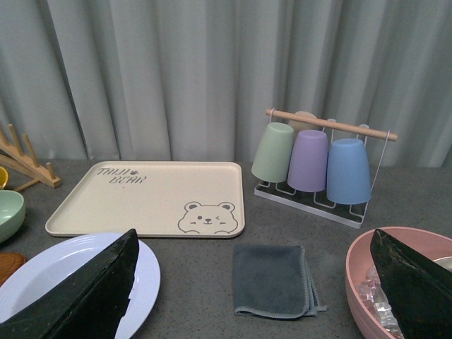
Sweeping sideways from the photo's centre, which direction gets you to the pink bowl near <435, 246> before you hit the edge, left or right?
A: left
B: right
B: right
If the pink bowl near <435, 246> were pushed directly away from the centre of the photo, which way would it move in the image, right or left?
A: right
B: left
A: right
